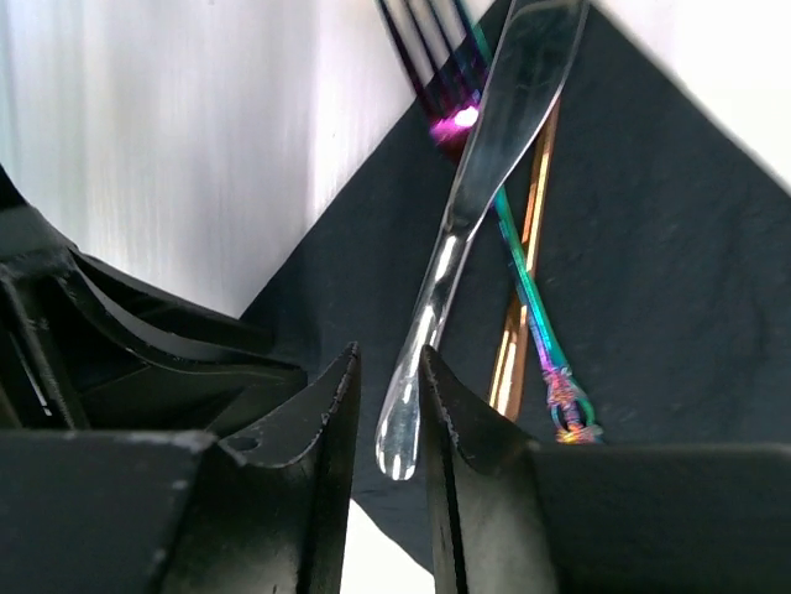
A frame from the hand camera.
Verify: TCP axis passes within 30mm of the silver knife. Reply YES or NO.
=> NO.
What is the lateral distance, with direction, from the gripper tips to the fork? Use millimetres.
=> Right by 20mm.
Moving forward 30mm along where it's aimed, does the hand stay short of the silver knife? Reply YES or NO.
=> YES.
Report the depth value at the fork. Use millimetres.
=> 161mm.
